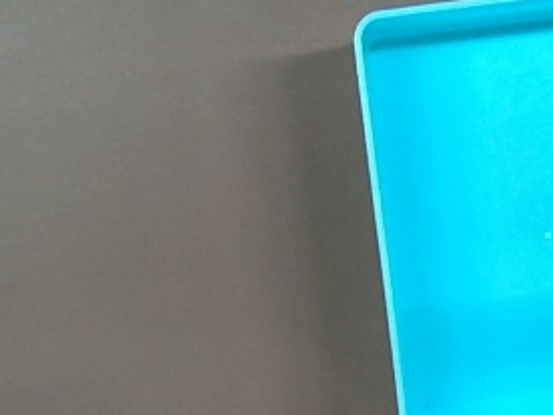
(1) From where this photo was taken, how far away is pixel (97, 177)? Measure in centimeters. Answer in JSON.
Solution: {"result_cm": 54.5}
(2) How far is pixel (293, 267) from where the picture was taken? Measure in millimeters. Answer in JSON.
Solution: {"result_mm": 544}
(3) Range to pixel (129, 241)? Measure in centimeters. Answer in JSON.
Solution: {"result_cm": 55.0}
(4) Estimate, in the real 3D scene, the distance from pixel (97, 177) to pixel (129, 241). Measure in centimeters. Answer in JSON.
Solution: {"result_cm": 4.8}
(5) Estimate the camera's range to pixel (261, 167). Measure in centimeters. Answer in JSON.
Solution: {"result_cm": 53.5}
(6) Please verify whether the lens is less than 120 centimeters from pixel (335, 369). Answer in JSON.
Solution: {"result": true}
